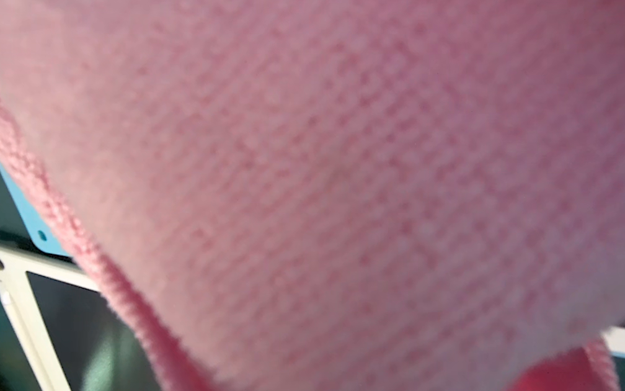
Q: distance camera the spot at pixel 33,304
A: 189 mm
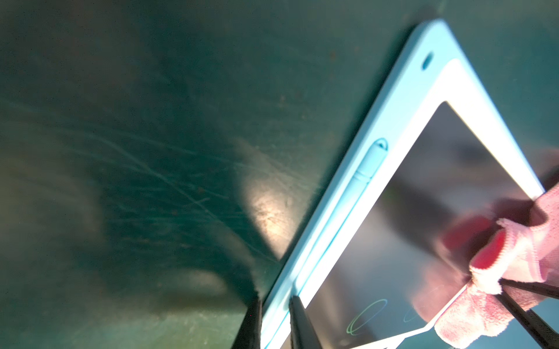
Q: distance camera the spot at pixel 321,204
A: 77 mm
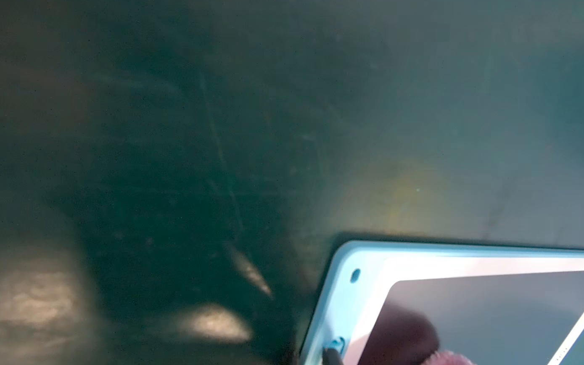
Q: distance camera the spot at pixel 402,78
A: 70 mm
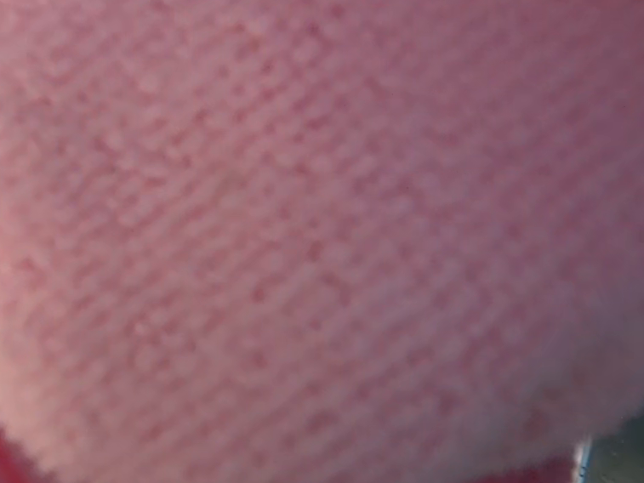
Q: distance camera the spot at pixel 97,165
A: 47 mm
